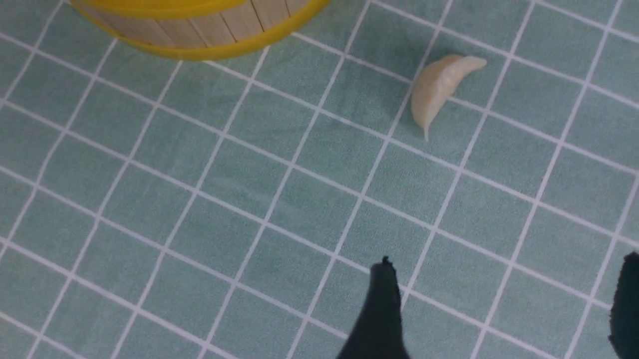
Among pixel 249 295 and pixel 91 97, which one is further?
pixel 91 97

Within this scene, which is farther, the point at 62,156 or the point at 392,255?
the point at 62,156

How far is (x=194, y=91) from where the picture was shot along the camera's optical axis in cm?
29.5

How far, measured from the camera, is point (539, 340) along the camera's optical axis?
0.260 metres

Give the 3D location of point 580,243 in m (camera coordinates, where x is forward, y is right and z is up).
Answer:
(0.267, 0.148, -0.032)

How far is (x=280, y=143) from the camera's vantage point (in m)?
0.287

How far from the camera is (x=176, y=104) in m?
0.295

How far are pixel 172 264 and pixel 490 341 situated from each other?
0.636ft

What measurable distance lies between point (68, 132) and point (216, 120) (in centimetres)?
9.8

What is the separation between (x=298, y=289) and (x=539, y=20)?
22.7cm

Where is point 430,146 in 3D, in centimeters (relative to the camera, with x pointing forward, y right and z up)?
(28.1, 6.3, 2.5)

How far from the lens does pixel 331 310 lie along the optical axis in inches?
10.61

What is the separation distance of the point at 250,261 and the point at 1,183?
0.172 meters

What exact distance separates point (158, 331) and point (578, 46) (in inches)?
12.31

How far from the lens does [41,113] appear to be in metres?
0.299

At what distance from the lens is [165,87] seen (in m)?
0.297

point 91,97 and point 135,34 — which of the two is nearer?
point 135,34

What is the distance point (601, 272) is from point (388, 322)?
0.752 feet

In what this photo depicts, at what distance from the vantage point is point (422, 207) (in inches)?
10.85

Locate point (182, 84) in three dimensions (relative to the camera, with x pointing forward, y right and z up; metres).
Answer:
(0.296, -0.095, 0.068)

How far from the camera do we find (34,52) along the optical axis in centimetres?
30.7
